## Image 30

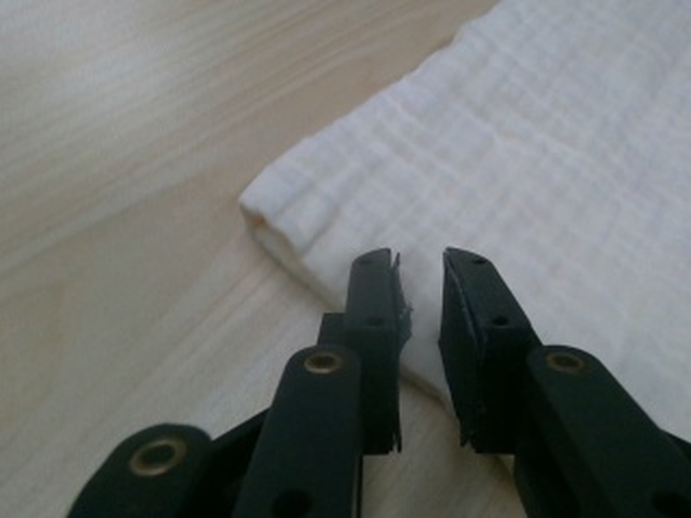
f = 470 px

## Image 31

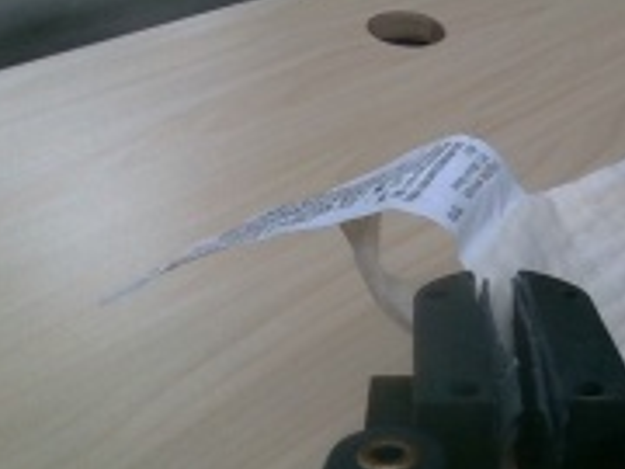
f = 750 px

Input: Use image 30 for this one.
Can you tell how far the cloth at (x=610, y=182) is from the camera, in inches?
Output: 5.8 inches
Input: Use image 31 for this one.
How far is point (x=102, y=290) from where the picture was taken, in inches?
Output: 11.6 inches
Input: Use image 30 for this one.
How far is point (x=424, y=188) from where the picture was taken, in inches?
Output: 5.2 inches
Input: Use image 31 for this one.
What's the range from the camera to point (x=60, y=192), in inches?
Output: 13.4 inches
